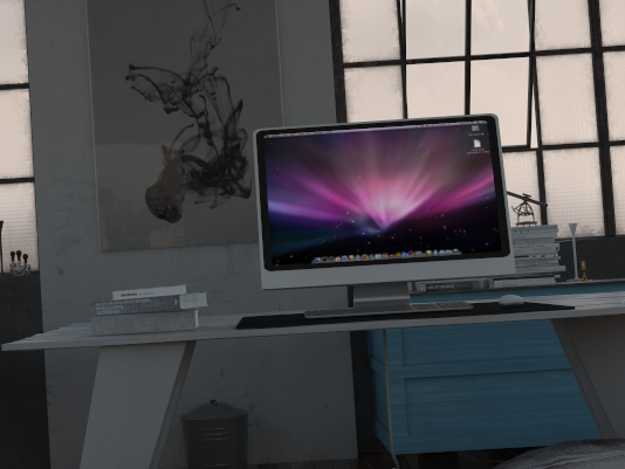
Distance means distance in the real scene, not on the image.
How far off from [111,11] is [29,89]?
606 mm

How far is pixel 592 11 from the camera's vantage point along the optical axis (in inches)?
198

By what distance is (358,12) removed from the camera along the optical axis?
16.4 feet

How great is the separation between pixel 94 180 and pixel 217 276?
694 millimetres

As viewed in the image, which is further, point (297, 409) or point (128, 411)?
point (297, 409)

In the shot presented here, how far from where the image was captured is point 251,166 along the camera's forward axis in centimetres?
458

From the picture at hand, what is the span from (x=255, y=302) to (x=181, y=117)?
0.88 metres

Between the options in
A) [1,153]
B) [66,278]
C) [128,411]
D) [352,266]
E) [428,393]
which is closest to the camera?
[128,411]

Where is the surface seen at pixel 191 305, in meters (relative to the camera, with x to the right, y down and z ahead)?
(-0.32, 0.19, 2.70)

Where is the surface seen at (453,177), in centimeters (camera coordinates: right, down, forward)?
(40, -16, 302)

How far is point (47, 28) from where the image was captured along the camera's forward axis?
4569 mm

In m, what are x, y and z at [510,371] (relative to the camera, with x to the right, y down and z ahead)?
(0.79, 0.55, 4.21)

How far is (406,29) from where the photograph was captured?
495 centimetres

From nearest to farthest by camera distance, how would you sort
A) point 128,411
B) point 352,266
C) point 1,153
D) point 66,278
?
point 128,411 < point 352,266 < point 66,278 < point 1,153

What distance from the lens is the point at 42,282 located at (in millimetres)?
4520

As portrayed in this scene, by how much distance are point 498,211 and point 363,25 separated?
2.21m

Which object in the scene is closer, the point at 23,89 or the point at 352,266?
the point at 352,266

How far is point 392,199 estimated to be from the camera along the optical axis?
9.85 feet

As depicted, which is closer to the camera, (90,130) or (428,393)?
(428,393)

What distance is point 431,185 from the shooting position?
9.90 ft

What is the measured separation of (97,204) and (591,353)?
2213 mm

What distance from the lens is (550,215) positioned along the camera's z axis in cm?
501

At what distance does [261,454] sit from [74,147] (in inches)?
62.6
